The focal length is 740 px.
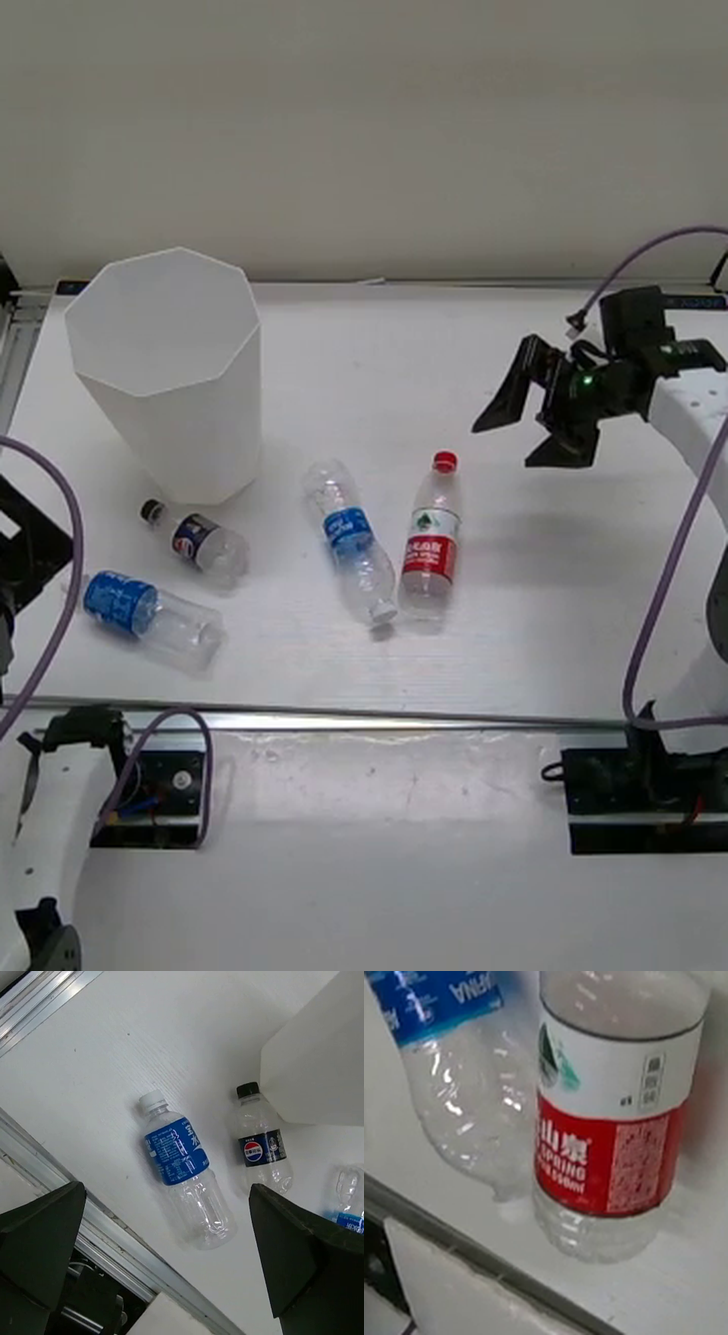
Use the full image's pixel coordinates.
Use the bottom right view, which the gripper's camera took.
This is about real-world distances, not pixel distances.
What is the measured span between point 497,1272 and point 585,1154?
26.9cm

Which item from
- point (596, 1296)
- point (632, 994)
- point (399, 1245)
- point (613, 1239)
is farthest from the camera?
point (399, 1245)

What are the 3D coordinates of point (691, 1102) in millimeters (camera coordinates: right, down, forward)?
(64, -23, 325)

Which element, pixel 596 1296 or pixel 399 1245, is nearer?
pixel 596 1296

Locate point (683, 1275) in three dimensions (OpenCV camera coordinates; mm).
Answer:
(71, 63, 390)

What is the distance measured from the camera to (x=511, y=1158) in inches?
14.91

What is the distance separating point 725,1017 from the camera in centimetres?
29.0

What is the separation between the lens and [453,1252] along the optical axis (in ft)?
1.863

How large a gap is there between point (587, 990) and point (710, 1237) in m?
0.161

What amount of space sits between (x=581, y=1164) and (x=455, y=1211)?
25.3 centimetres

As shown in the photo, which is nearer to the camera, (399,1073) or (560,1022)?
(560,1022)

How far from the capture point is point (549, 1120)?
293mm

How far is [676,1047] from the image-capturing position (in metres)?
0.261

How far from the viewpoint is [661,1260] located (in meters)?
0.398

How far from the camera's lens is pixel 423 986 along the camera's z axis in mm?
327

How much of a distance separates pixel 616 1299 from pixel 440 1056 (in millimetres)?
190

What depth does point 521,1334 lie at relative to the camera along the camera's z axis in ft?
1.790
